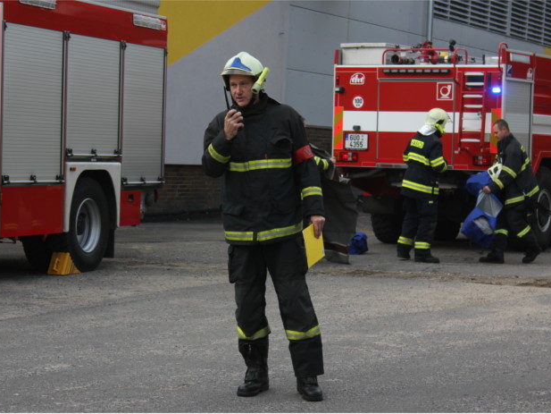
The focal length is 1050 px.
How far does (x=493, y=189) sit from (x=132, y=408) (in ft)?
26.8

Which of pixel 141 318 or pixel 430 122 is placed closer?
pixel 141 318

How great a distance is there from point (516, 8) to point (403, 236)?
1694 cm

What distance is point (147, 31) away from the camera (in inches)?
472

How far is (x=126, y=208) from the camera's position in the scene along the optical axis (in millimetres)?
11899

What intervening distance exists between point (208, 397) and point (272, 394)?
1.20 ft

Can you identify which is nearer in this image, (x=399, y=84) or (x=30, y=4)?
(x=30, y=4)

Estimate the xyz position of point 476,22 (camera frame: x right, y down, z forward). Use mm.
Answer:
(5042, -4616, 26388)

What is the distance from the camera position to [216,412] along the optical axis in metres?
5.32

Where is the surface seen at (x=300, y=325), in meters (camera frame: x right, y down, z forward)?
(0.13, 0.64, 5.67)

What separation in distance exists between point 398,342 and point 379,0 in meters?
16.6

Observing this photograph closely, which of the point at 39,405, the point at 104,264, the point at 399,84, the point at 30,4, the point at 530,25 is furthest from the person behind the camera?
the point at 530,25

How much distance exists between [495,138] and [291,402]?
8.62 metres

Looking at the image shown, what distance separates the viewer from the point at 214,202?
19891 millimetres

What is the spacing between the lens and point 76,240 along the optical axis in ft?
36.1

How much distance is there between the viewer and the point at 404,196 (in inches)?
508

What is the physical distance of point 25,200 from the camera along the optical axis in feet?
33.6

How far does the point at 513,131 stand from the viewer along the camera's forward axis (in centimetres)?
1396

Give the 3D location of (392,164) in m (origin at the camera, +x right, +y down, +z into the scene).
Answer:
(1.59, -0.58, 14.26)

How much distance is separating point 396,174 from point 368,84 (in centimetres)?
130

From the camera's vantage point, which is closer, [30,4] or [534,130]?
[30,4]

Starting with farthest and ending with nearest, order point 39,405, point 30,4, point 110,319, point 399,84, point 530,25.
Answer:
point 530,25 > point 399,84 > point 30,4 > point 110,319 > point 39,405

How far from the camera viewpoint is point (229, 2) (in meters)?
19.3
